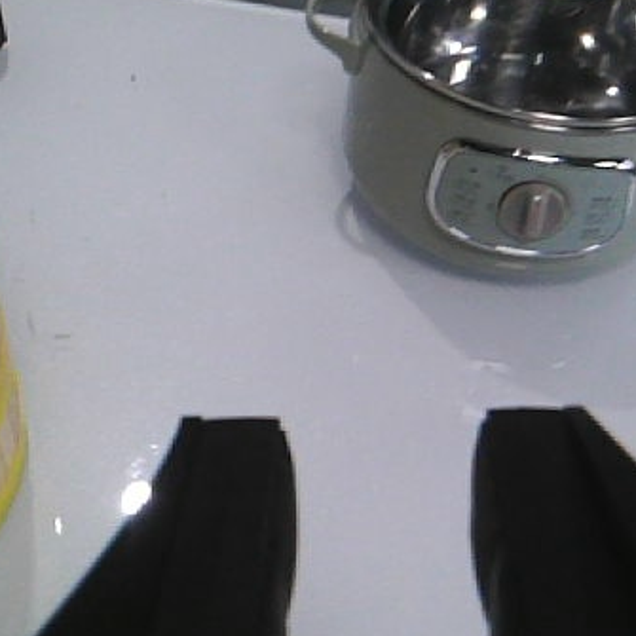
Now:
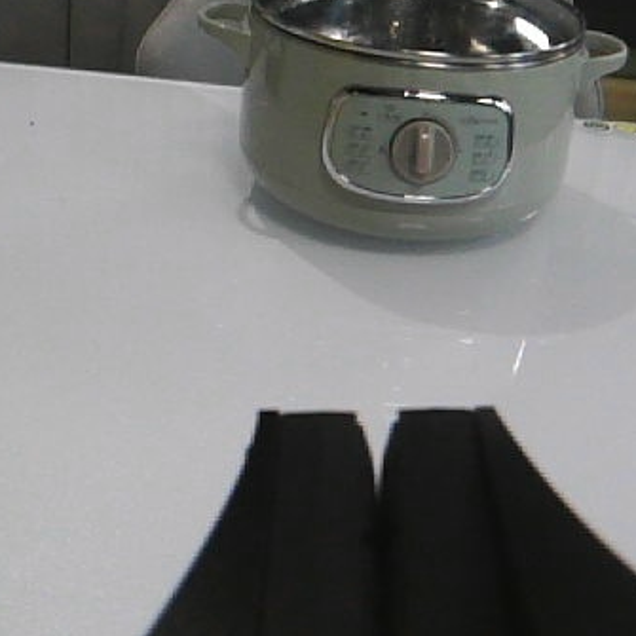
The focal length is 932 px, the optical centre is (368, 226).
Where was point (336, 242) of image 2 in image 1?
[435, 264]
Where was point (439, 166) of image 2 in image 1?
[549, 227]
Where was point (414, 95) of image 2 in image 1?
[528, 157]
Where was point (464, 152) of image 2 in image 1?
[578, 213]
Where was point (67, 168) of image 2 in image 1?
[167, 145]
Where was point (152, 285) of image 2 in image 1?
[248, 322]
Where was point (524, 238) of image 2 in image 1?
[634, 264]
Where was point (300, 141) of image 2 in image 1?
[404, 176]
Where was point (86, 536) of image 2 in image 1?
out of view
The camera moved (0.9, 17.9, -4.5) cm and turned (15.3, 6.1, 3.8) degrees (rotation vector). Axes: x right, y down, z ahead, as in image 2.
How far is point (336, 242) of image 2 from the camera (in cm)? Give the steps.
Same point in image 1: (435, 264)
Lens distortion: small
Without the rotation = (435, 264) rotated by (-15.3, -6.1, -3.8) degrees = (347, 520)
Shift in y = 520 - 242 = 278 px
Pixels from centre = 520 - 226 = 294 px
Depth = (focal length * move down - pixels from centre * move ahead) / shift = (932 * 17.9 - 294 * (-4.5)) / 278 = (16682.8 - (-1323)) / 278 = 18005.8 / 278 = 64.8 cm
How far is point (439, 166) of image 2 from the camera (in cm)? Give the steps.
Same point in image 1: (549, 227)
Lens distortion: small
Without the rotation = (549, 227) rotated by (-15.3, -6.1, -3.8) degrees = (460, 471)
Shift in y = 471 - 166 = 305 px
Pixels from centre = 471 - 226 = 245 px
Depth = (focal length * move down - pixels from centre * move ahead) / shift = (932 * 17.9 - 245 * (-4.5)) / 305 = (16682.8 - (-1102.5)) / 305 = 17785.3 / 305 = 58.3 cm
